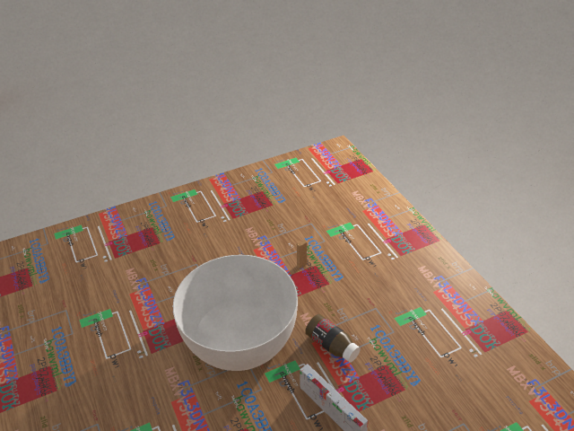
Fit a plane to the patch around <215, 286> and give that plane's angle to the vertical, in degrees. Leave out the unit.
20
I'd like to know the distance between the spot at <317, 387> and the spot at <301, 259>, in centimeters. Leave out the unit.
30.3
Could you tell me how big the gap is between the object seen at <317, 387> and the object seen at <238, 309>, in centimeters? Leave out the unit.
5.2
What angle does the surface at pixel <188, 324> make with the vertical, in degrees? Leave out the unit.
25
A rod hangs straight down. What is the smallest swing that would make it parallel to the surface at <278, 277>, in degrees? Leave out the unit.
7
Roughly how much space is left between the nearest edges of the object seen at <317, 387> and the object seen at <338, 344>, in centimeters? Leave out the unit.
6.0
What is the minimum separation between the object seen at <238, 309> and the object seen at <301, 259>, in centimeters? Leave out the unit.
8.7
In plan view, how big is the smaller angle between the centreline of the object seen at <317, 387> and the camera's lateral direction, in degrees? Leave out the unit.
49
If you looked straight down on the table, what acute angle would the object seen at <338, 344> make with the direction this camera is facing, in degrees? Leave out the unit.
44
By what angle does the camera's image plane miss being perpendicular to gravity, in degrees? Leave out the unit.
48
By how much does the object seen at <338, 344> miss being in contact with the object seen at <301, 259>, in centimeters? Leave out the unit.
14.4
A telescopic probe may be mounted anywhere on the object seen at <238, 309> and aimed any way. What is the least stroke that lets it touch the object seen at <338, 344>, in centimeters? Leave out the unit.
2.3
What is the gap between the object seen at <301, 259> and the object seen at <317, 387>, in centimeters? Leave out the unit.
25.6
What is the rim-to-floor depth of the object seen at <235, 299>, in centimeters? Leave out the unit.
9.1
